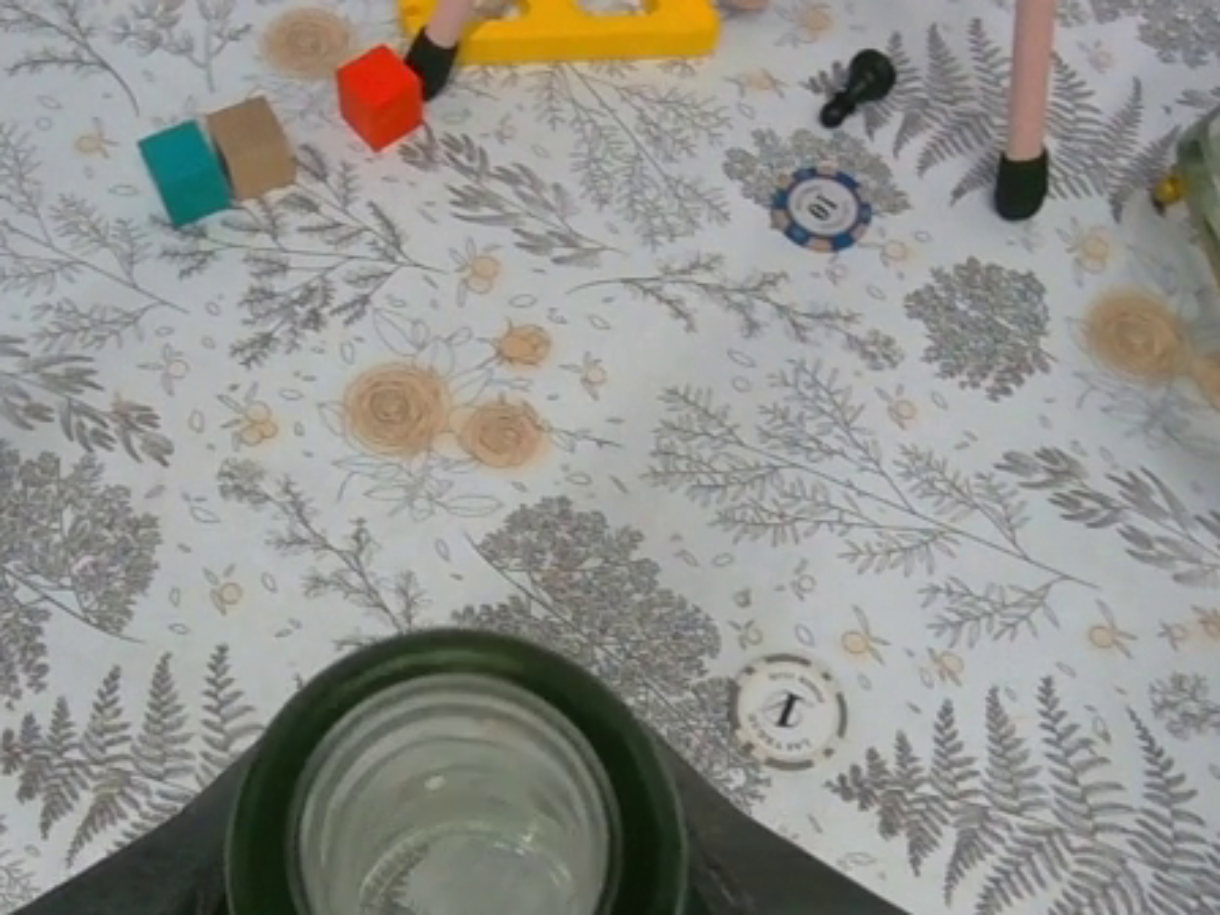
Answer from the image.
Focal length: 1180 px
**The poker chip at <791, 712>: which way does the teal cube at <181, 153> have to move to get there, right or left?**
right

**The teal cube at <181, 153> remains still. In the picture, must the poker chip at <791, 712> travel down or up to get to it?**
up

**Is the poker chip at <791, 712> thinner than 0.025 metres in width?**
nope

